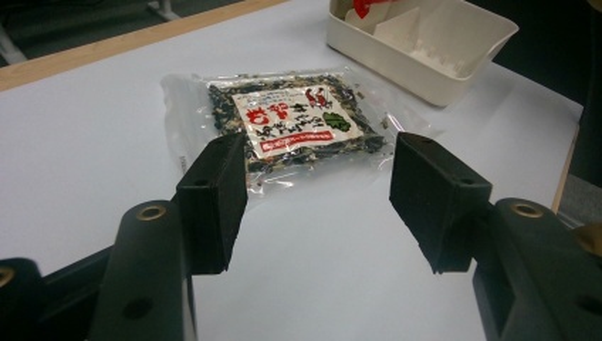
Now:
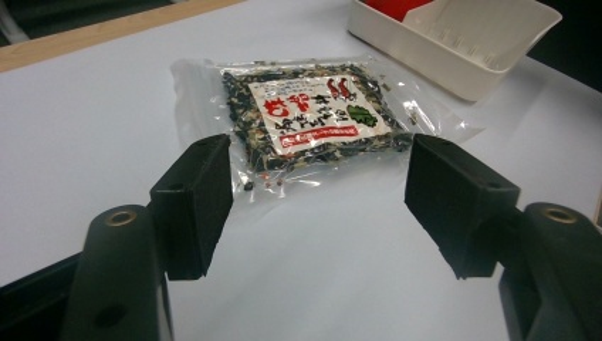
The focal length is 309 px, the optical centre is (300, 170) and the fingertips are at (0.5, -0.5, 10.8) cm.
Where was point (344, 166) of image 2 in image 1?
[319, 168]
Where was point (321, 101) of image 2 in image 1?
[299, 109]
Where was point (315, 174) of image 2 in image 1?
[292, 175]
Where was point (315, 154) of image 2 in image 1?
[293, 157]
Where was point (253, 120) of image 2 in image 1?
[236, 127]
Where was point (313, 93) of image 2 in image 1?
[291, 102]
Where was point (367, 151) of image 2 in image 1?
[340, 153]
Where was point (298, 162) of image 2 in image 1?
[277, 165]
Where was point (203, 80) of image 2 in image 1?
[191, 93]
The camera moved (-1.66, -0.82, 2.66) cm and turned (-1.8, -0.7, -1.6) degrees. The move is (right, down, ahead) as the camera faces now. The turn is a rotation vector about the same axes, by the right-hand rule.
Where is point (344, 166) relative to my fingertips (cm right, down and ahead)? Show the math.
In image 1: (319, 168)
Lens distortion: small
Corrected for the turn = (319, 168) rotated by (1.8, 0.7, 1.6) degrees = (323, 159)
Disparity in x = 323 − 344 = -21 px
Pixels from centre = 323 − 300 = 23 px
Depth = (focal length × move right − pixels from centre × move ahead) ÷ disparity = (309 × (-1.66) − 23 × 2.66) ÷ (-21) = (-512.94 − 61.18) ÷ (-21) = -574.12 ÷ (-21) = 27.3 cm
Right of the camera = (x − centre x) × depth ÷ focal length = (344 − 300) × 27.3 ÷ 309 = 3.9 cm
Down from the camera = (y − centre y) × depth ÷ focal length = (166 − 170) × 27.3 ÷ 309 = -0.4 cm
Offset = (right, down, depth) − fingertips = (3.9, -0.4, 27.3) − (0.5, -0.5, 10.8) = (3.4, 0.1, 16.5) cm
Between the fingers? no
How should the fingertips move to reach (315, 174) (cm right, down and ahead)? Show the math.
In image 1: (292, 175)
Lens distortion: small
Corrected for the turn = (292, 175) rotated by (1.8, 0.7, 1.6) degrees = (296, 165)
Disparity in x = 296 − 315 = -19 px
Pixels from centre = 296 − 300 = -4 px
Depth = (focal length × move right − pixels from centre × move ahead) ÷ disparity = (309 × (-1.66) − (-4) × 2.66) ÷ (-19) = (-512.94 − (-10.64)) ÷ (-19) = -502.3 ÷ (-19) = 26.4 cm
Right of the camera = (x − centre x) × depth ÷ focal length = (315 − 300) × 26.4 ÷ 309 = 1.3 cm
Down from the camera = (y − centre y) × depth ÷ focal length = (174 − 170) × 26.4 ÷ 309 = 0.3 cm
Offset = (right, down, depth) − fingertips = (1.3, 0.3, 26.4) − (0.5, -0.5, 10.8) = (0.8, 0.8, 15.6) cm
Between the fingers? no
